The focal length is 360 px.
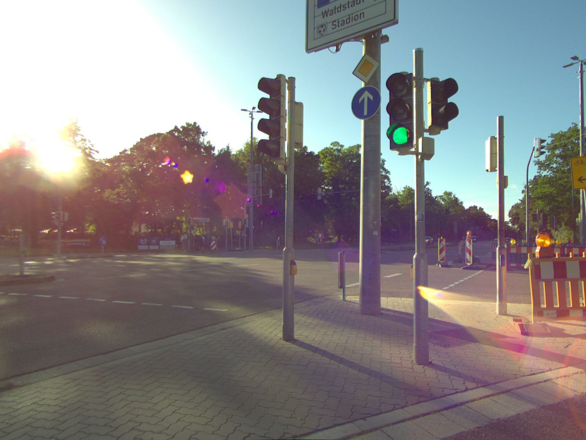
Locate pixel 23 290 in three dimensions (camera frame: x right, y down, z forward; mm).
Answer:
(-6068, 1517, 8204)

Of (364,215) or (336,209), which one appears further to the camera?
(336,209)

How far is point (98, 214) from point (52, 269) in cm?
3191

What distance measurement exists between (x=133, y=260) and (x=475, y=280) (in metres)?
14.9

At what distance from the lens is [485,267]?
50.0ft

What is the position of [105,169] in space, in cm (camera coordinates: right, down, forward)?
(-3050, -785, 5930)

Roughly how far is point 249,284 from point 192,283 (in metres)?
1.52

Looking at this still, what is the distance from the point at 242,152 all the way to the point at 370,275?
201 feet

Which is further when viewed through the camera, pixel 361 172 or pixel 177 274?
pixel 177 274

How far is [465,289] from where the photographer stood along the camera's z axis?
9.13 meters

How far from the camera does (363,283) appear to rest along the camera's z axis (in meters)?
6.46

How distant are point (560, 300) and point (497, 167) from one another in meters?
3.30

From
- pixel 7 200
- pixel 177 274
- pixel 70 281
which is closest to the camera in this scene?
pixel 70 281

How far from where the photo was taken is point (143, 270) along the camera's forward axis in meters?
13.0

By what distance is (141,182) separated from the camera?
1746 inches

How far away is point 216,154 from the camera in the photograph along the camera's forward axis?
52.2 meters

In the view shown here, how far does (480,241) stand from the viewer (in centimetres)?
1556

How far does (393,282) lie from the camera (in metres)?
10.3

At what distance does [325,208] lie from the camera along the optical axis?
244 ft

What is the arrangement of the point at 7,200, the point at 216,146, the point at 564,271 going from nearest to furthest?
1. the point at 564,271
2. the point at 7,200
3. the point at 216,146

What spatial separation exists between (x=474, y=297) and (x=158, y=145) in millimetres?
56174

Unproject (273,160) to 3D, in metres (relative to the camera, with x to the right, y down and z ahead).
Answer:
(-0.26, -0.76, 4.80)
